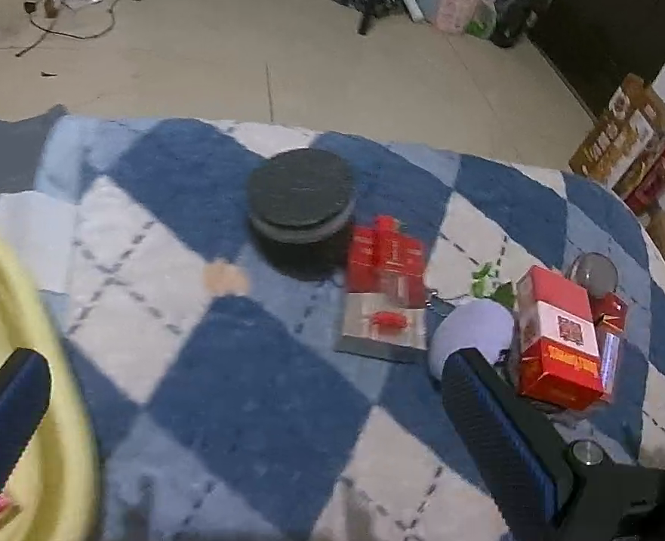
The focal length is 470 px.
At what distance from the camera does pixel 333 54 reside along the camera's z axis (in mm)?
1414

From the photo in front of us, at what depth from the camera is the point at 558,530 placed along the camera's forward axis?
0.062 m

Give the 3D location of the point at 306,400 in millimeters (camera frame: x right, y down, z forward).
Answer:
(-14, 78, 272)

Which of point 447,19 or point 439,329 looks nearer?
point 439,329

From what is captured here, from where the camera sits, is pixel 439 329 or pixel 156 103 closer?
pixel 439 329

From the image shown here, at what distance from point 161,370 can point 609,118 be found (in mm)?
1466

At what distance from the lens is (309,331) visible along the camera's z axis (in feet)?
0.966

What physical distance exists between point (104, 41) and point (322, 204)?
4.133 ft

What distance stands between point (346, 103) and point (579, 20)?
4.445 feet

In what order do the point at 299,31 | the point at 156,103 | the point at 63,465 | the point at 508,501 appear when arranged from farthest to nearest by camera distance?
the point at 299,31, the point at 156,103, the point at 63,465, the point at 508,501

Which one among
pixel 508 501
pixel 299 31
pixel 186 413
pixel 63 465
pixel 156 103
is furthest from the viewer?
pixel 299 31

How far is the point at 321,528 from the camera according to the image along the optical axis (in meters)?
0.238

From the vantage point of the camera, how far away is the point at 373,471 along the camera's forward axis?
262mm

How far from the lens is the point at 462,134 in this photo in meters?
1.373

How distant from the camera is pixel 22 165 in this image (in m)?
0.305

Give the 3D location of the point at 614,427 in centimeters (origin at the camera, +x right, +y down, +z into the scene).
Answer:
(24.1, 13.3, 31.9)

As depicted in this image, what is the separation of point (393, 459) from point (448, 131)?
125.6 cm

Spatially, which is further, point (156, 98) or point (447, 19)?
point (447, 19)

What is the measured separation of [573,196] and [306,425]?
1.183 ft

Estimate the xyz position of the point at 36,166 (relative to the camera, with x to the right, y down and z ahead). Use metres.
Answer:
(-0.228, -0.078, 0.299)

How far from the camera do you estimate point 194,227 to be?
0.308m

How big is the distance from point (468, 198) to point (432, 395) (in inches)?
7.09

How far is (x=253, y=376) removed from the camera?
0.270 metres
